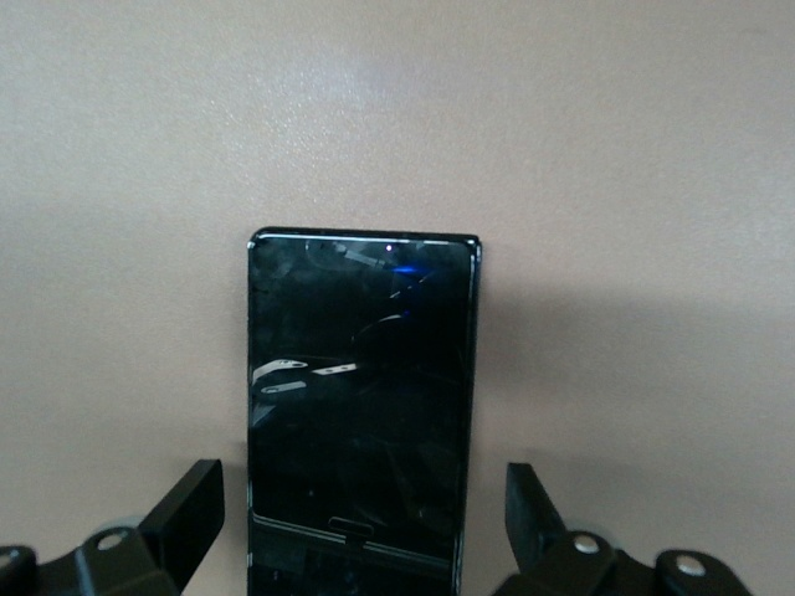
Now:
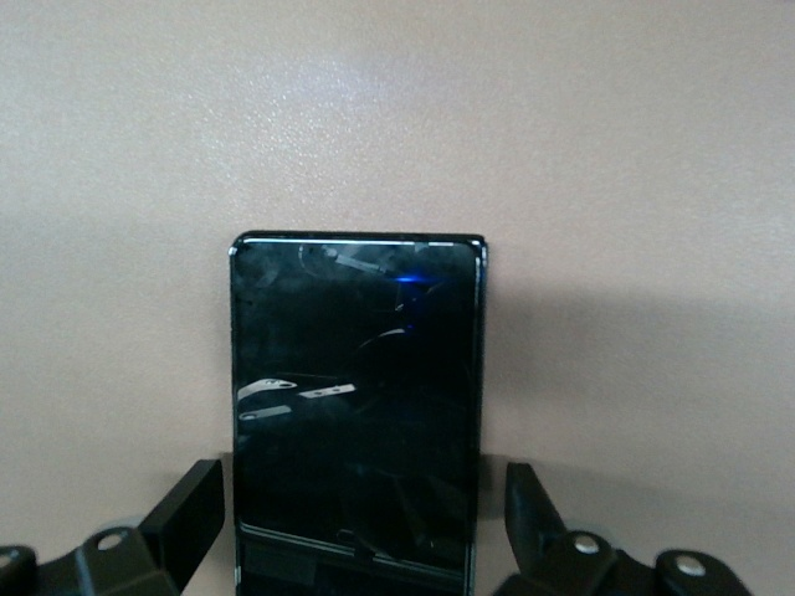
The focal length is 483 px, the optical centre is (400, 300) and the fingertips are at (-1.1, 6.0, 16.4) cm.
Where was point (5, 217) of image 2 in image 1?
[39, 209]
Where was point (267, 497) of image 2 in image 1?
[275, 474]
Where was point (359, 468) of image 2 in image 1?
[358, 442]
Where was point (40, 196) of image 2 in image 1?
[72, 190]
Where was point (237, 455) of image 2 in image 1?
[252, 428]
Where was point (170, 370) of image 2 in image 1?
[190, 352]
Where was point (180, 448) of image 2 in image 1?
[197, 425]
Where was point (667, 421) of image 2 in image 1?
[640, 406]
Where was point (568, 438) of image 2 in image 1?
[551, 421]
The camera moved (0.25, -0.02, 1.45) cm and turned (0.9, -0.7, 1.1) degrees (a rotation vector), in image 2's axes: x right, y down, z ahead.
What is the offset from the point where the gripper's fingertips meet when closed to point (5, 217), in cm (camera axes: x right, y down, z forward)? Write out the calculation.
Match in image 1: (39, 209)
Lens distortion: small
Corrected for the turn = (39, 209) rotated by (-0.9, 0.7, -1.1) degrees = (47, 224)
Parallax in x = 47 − 5 = 42 px
Pixels from centre = 47 − 400 = -353 px
Depth = (focal length × move right − pixels from centre × move ahead) ÷ parallax = (483 × 0.25 − (-353) × 1.45) ÷ 42 = (120.75 − (-511.85)) ÷ 42 = 632.6 ÷ 42 = 15.1 cm
Right of the camera ≈ -12.5 cm
Down from the camera ≈ -2.6 cm
From the fingertips = (right, down, depth) − fingertips = (-12.5, -2.6, 15.1) − (-1.1, 6.0, 16.4) = (-11.4, -8.6, -1.3) cm
Would closing now pinch that exact spot? no
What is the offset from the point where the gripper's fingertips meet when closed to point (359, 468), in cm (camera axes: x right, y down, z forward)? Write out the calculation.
Match in image 1: (358, 442)
Lens distortion: small
Corrected for the turn = (358, 442) rotated by (-0.9, 0.7, -1.1) degrees = (367, 451)
Parallax in y = 451 − 468 = -17 px
Pixels from centre = 451 − 300 = 151 px
Depth = (focal length × move down − pixels from centre × move ahead) ÷ parallax = (483 × (-0.02) − 151 × 1.45) ÷ (-17) = (-9.66 − 218.95) ÷ (-17) = -228.61 ÷ (-17) = 13.4 cm
Right of the camera = (x − centre x) × depth ÷ focal length = (359 − 400) × 13.4 ÷ 483 = -1.1 cm
Down from the camera = (y − centre y) × depth ÷ focal length = (468 − 300) × 13.4 ÷ 483 = 4.7 cm
From the fingertips = (right, down, depth) − fingertips = (-1.1, 4.7, 13.4) − (-1.1, 6.0, 16.4) = (0.0, -1.3, -3.0) cm
Would closing now pinch that exact spot? maybe
